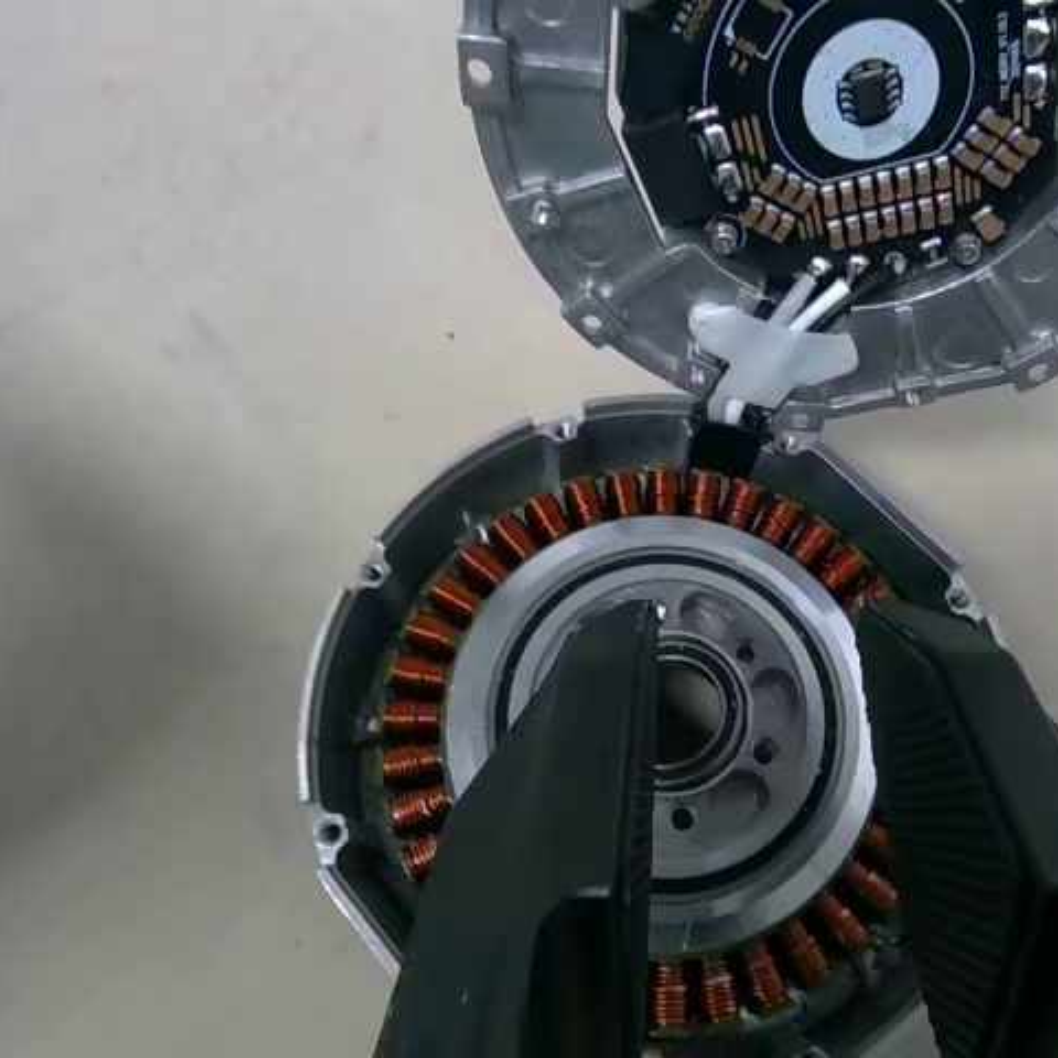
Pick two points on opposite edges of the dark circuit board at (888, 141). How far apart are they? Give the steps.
True span ≈ 5.2 cm
Opposite edges: (627, 141), (1056, 141)
Span in pixels = 1056 - 627 = 429 px
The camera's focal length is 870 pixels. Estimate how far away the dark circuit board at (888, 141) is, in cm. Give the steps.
Distance from the camera = focal length · true span / span in pixels = 870 · 5.2 / 429 = 10.5 cm
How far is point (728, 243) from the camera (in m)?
0.115
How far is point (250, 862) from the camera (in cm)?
12.6
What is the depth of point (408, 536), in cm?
12.2
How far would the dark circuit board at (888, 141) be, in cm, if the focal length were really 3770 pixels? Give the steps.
Distance from the camera = focal length · true span / span in pixels = 3770 · 5.2 / 429 = 45.7 cm
